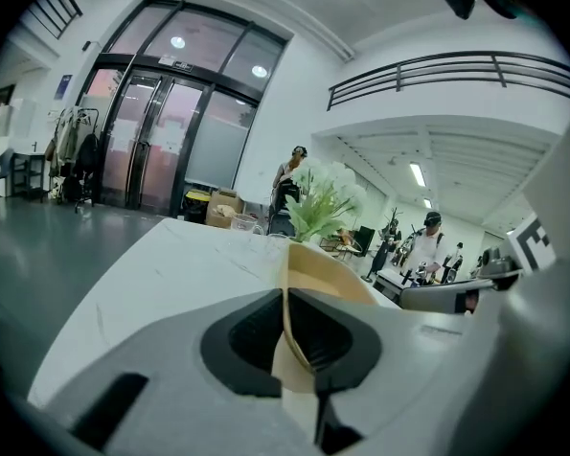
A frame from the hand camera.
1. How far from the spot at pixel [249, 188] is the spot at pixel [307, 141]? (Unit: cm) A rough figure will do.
156 centimeters.
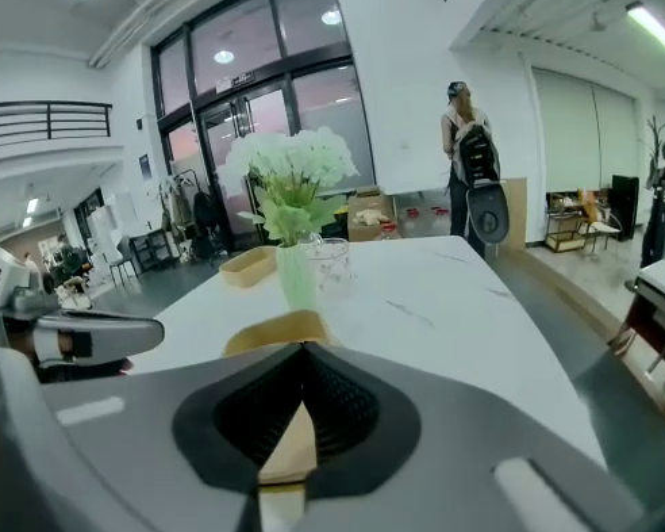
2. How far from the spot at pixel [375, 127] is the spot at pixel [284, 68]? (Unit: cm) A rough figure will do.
156 centimeters.
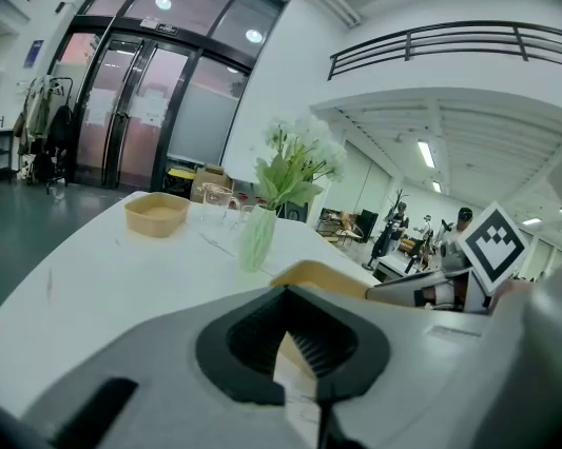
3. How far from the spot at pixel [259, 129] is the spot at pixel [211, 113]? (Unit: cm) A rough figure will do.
85 centimeters.
